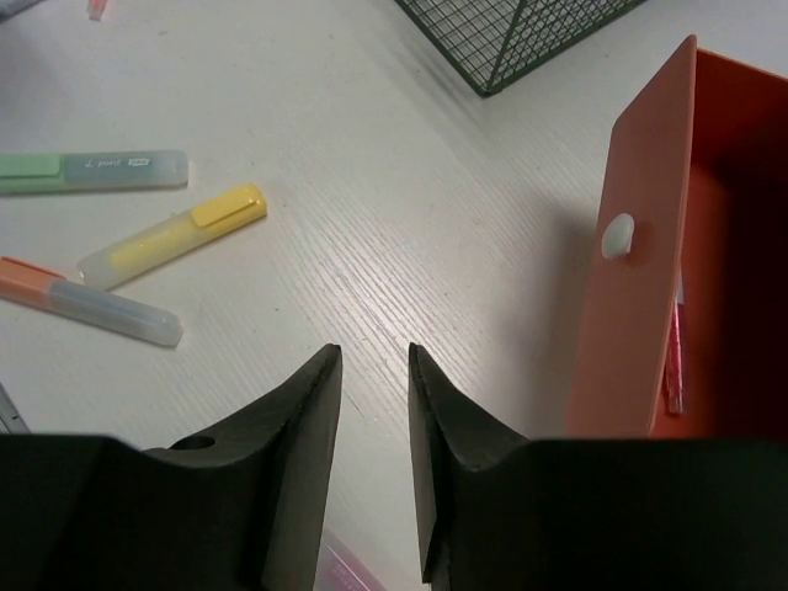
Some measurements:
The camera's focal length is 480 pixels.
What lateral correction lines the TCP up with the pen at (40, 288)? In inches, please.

About 7.8 inches to the left, I think.

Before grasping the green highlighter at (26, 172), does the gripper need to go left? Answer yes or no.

yes

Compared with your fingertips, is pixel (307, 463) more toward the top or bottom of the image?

Pixel (307, 463) is closer to the bottom edge than the fingertips.

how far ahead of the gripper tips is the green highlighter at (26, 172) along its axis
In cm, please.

Looks like 16.6 centimeters.

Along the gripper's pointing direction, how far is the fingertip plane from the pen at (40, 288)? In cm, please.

I'd say 9.8 centimeters.

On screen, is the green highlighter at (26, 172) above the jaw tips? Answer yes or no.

Yes.

